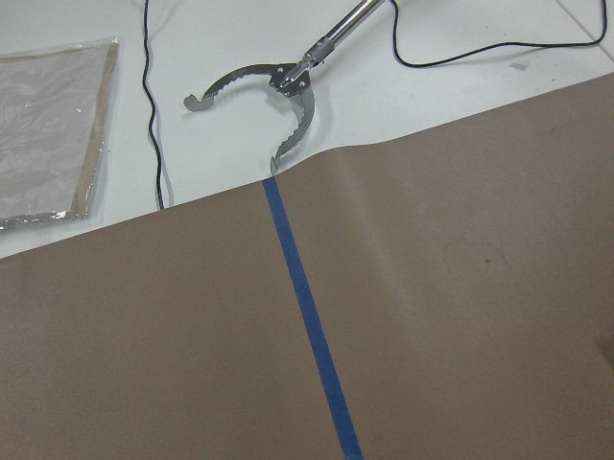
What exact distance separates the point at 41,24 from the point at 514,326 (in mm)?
732

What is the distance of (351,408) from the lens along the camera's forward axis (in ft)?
0.852

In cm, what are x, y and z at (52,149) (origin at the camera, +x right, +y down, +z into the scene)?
(-29.6, -9.7, 51.6)

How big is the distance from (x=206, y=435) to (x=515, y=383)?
0.182m

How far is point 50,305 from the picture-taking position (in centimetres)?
31.5

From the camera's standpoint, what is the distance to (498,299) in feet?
0.922

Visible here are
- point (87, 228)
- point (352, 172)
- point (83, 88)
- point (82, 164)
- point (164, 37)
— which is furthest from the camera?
point (164, 37)

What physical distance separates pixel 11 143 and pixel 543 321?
1.902ft

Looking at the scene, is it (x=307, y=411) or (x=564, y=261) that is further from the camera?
(x=564, y=261)

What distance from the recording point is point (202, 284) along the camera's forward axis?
30.9 cm

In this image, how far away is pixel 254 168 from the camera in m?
0.481

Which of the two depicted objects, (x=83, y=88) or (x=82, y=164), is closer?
(x=82, y=164)

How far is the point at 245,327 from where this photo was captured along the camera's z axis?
0.954 feet

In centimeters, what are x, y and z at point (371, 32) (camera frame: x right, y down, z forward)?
(8.2, -25.5, 56.6)

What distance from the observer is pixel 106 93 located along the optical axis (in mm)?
554

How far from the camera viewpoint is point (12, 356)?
0.984 ft

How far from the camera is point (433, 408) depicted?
0.836 feet

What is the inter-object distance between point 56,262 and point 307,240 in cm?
18.8

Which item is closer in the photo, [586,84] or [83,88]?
[586,84]

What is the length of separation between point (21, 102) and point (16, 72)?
0.063 meters

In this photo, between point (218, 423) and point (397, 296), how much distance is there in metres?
0.134

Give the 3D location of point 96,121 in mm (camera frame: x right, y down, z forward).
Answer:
(-252, -133, 532)

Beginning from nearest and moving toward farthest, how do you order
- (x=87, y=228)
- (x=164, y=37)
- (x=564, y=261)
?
1. (x=564, y=261)
2. (x=87, y=228)
3. (x=164, y=37)
